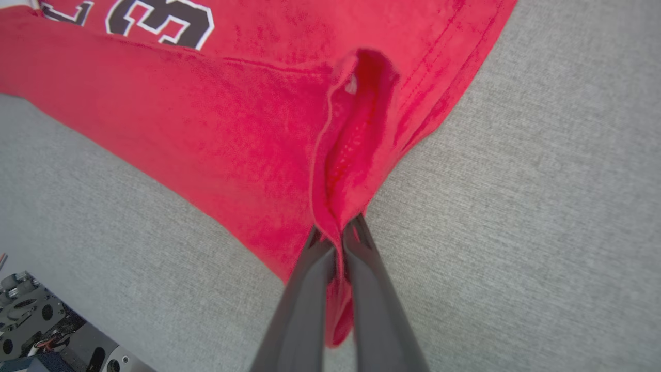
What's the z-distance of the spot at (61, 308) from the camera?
~37.8 cm
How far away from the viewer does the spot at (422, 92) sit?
~12.5 cm
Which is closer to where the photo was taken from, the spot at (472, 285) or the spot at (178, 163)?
The spot at (472, 285)
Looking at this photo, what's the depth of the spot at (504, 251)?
~11.6 cm
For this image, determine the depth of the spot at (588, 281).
~10.9 cm
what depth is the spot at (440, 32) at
~12.8 cm
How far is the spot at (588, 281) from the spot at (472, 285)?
~5.2 cm
